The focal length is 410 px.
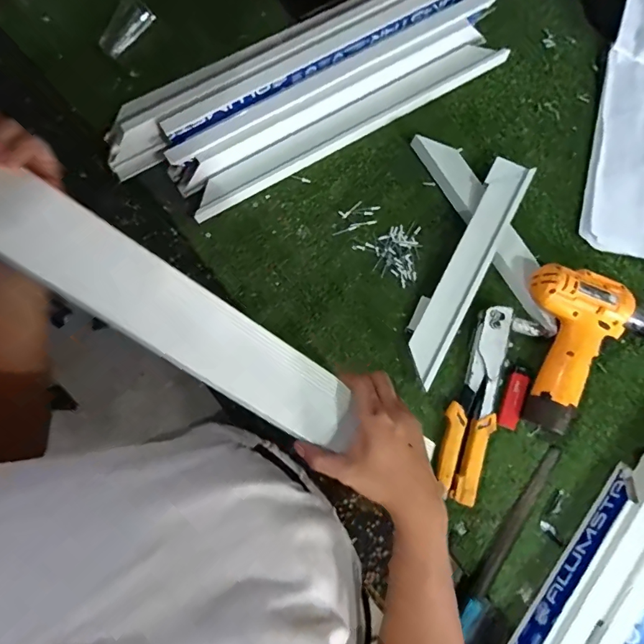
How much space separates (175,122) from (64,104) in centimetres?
22.5

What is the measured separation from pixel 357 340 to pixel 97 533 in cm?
37.7

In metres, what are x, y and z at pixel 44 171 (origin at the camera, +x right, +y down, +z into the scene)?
(-0.236, -0.128, 0.347)

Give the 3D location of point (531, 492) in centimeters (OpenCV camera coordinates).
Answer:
(25.6, 20.8, 49.9)

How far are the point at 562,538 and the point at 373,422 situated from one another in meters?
0.324

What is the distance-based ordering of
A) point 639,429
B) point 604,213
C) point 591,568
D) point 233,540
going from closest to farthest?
point 233,540 → point 591,568 → point 639,429 → point 604,213

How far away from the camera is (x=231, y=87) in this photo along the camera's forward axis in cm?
54.2

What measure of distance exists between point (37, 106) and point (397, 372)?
2.124 feet

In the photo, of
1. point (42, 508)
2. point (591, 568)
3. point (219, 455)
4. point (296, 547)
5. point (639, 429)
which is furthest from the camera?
point (639, 429)

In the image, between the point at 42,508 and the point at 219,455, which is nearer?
the point at 42,508

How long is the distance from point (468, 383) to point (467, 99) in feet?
1.386

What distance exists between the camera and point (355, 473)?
1.147ft

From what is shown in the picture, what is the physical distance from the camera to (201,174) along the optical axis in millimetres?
559

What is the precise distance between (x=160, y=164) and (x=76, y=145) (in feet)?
0.571

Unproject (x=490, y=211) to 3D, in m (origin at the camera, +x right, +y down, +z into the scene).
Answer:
(0.219, -0.144, 0.532)

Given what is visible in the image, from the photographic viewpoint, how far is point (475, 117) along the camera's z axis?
60.6 centimetres

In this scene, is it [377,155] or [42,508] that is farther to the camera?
[377,155]

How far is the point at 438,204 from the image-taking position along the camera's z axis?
572mm

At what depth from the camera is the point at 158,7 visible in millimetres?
603

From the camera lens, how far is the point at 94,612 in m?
0.180

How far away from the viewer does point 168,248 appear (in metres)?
0.573

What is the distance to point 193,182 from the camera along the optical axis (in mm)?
566
